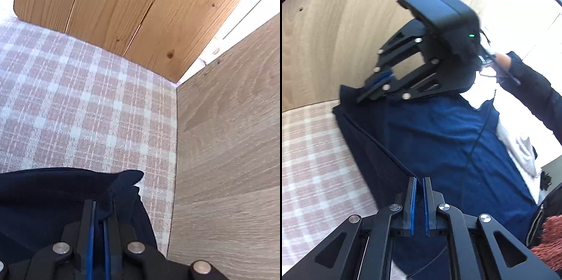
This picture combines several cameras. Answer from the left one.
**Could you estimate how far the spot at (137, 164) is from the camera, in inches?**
9.9 in

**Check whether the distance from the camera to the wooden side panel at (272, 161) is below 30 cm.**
yes

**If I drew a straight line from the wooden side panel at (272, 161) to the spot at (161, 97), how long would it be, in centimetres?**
18.9 cm

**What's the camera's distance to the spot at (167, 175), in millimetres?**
265 mm

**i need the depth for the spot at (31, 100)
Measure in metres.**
0.220 m

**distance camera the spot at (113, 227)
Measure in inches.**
3.5 in

